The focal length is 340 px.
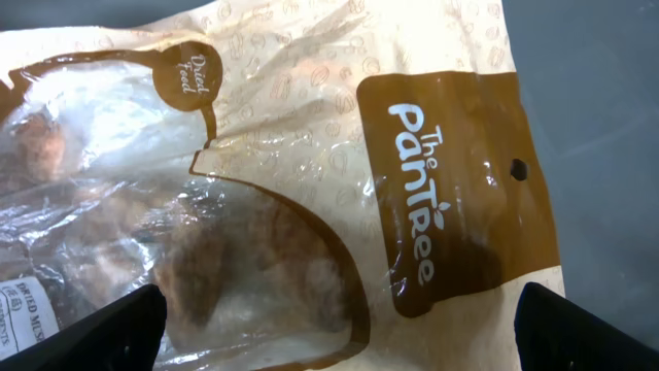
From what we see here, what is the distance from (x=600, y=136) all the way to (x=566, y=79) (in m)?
0.024

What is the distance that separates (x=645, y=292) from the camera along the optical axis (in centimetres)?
12.1

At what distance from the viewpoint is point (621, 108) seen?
0.121m

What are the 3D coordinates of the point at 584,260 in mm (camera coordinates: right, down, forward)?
(93, 27, 122)

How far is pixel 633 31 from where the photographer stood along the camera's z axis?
120mm

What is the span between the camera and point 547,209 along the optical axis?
0.399 ft

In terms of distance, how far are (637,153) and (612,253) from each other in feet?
0.123

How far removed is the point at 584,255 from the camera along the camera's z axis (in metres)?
0.122

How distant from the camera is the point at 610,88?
0.395 ft

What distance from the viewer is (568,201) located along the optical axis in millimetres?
122

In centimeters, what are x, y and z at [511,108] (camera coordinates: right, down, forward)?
(6.7, -2.9, 12.5)

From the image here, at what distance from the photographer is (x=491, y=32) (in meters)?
0.122

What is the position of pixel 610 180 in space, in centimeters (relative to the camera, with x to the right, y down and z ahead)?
(10.2, -0.2, 12.1)

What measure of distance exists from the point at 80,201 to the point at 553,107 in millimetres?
175

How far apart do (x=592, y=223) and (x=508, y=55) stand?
2.72 inches

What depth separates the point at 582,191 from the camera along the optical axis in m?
0.121

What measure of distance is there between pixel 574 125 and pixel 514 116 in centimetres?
2.1
